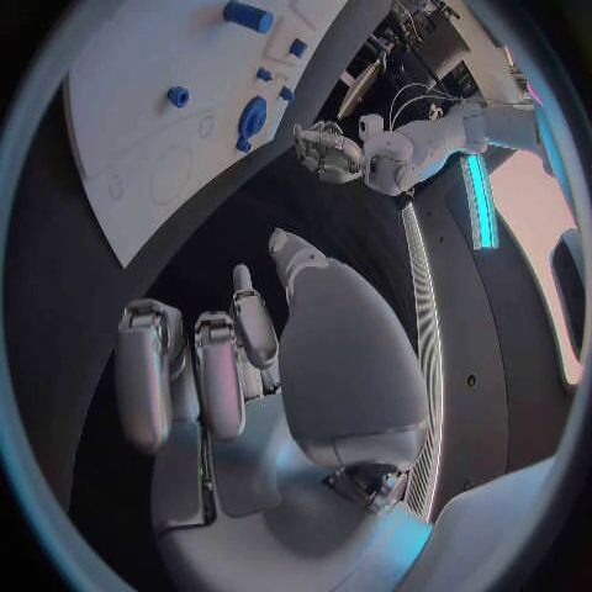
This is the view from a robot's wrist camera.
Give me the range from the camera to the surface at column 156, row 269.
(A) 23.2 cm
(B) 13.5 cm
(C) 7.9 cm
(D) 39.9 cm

(A) 23.2 cm

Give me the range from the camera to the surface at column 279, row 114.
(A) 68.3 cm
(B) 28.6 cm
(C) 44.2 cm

(B) 28.6 cm

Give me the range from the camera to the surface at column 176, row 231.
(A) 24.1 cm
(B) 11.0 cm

(A) 24.1 cm

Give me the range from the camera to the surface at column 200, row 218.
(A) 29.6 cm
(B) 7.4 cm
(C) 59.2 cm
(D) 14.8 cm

(A) 29.6 cm

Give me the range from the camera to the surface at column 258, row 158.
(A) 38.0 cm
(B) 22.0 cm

(A) 38.0 cm

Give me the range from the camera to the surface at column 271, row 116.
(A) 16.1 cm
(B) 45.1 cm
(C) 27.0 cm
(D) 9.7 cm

(C) 27.0 cm

